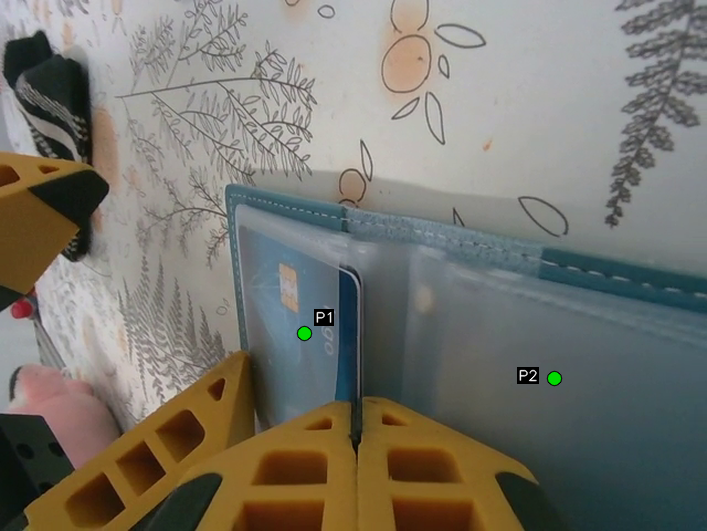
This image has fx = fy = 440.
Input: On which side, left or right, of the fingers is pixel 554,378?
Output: right
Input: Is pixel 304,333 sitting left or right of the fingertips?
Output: left
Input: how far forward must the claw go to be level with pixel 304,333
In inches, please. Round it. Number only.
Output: 1
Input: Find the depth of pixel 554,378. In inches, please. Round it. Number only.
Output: 3
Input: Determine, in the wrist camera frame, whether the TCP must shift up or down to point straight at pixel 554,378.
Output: up
